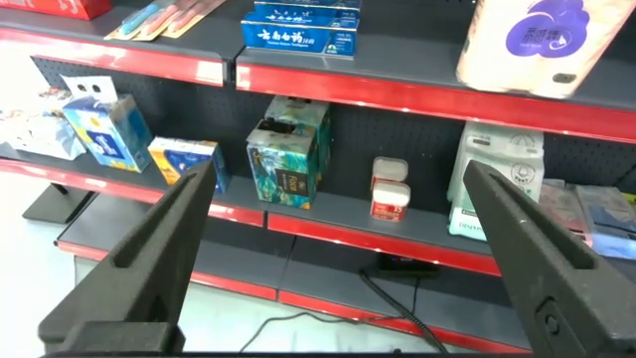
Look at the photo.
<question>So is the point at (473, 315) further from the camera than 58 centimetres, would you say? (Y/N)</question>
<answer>Y</answer>
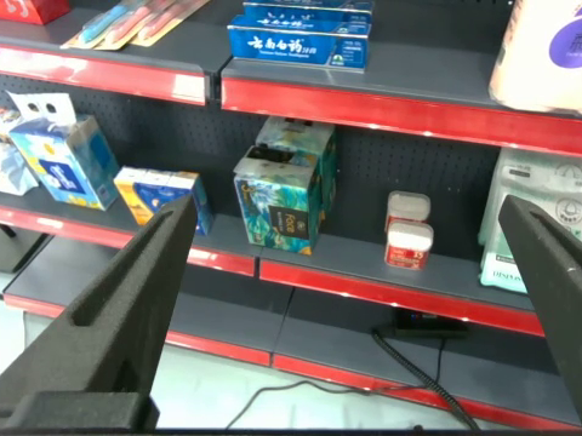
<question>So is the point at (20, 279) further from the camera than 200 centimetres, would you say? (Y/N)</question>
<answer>N</answer>
